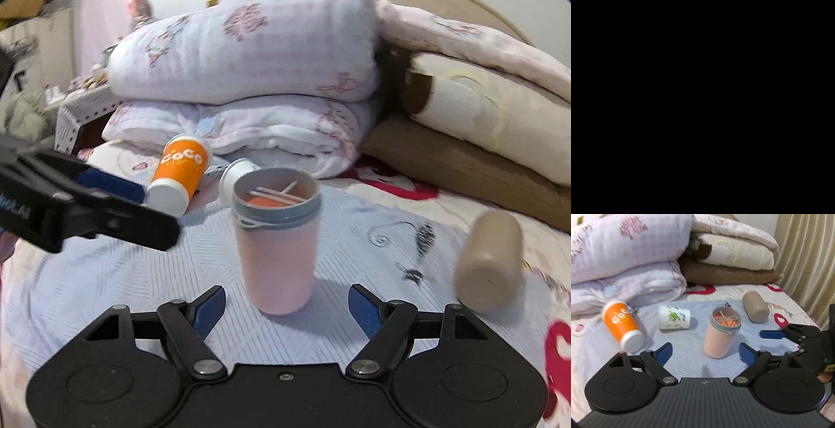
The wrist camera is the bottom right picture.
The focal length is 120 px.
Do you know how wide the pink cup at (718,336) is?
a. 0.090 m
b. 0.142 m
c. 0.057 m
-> c. 0.057 m
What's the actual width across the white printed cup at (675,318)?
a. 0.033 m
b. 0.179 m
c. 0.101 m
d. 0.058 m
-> d. 0.058 m
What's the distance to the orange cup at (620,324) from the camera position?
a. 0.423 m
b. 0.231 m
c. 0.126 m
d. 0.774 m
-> b. 0.231 m
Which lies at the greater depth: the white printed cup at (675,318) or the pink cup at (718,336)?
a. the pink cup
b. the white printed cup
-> b. the white printed cup
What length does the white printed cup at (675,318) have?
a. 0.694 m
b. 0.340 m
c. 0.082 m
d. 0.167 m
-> c. 0.082 m
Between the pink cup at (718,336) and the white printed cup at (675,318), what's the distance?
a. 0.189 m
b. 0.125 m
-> b. 0.125 m
